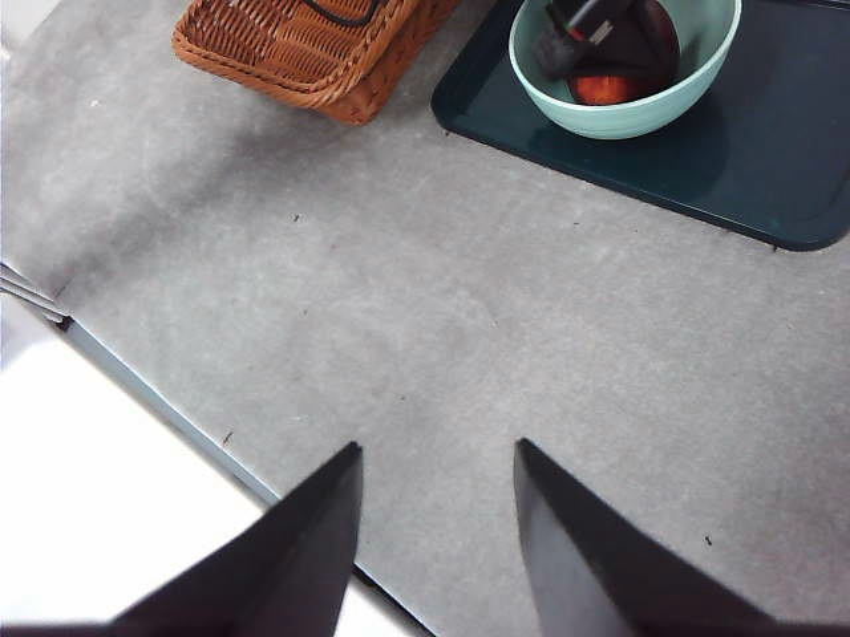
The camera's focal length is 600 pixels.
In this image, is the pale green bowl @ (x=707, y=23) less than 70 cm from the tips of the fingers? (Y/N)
Y.
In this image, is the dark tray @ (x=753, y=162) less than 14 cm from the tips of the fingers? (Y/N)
N.
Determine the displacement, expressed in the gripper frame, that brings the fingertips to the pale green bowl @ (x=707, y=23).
Right 14.8 cm / up 10.3 cm / forward 25.9 cm.
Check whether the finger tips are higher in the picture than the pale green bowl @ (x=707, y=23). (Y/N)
N.
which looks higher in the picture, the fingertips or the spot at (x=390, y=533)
The fingertips.
